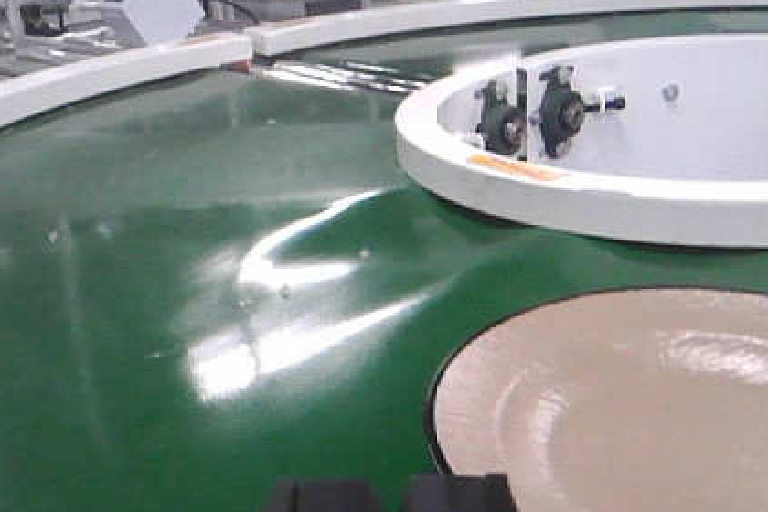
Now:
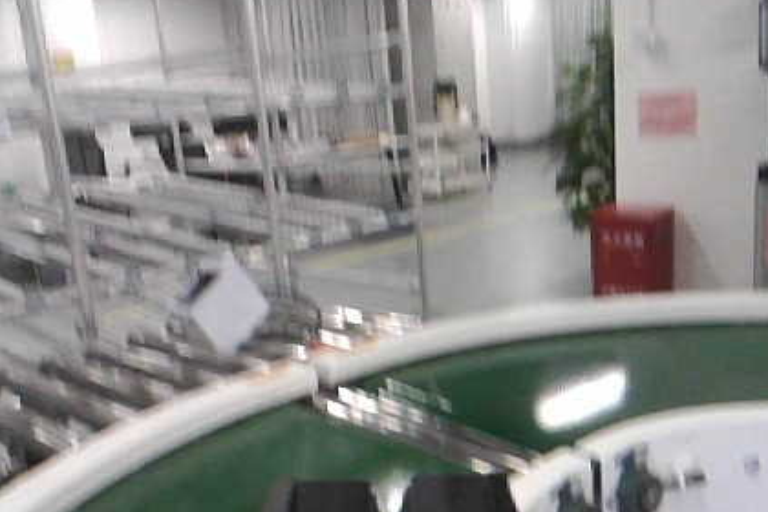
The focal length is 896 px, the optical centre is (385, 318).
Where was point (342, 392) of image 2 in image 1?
[279, 63]
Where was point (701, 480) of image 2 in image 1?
[621, 106]
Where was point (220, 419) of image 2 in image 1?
[152, 72]
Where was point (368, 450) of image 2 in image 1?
[299, 96]
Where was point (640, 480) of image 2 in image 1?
[563, 95]
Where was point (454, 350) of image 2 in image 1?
[391, 33]
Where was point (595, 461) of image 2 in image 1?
[520, 69]
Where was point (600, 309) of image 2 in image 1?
[539, 0]
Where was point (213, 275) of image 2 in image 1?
out of view
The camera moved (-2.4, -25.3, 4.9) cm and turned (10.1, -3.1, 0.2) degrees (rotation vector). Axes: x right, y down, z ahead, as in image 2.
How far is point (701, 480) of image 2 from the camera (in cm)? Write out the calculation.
In image 1: (621, 106)
Lens distortion: small
With the camera's turn undone = (621, 106) rotated by (-10.1, 3.1, -0.2) degrees = (666, 265)
Shift in y = 265 − 480 = -215 px
Pixels from centre = 265 − 318 = -53 px
Depth = (focal length × move down − pixels from centre × move ahead) / shift = (896 × (-25.3) − (-53) × 4.9) / (-215) = (-22668.8 − (-259.7)) / (-215) = -22409.1 / (-215) = 104.2 cm
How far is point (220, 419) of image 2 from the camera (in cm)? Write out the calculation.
In image 1: (152, 72)
Lens distortion: small
With the camera's turn undone = (152, 72) rotated by (-10.1, 3.1, -0.2) degrees = (209, 238)
Shift in y = 238 − 419 = -181 px
Pixels from centre = 238 − 318 = -80 px
Depth = (focal length × move down − pixels from centre × move ahead) / shift = (896 × (-25.3) − (-80) × 4.9) / (-181) = (-22668.8 − (-392)) / (-181) = -22276.8 / (-181) = 123.1 cm
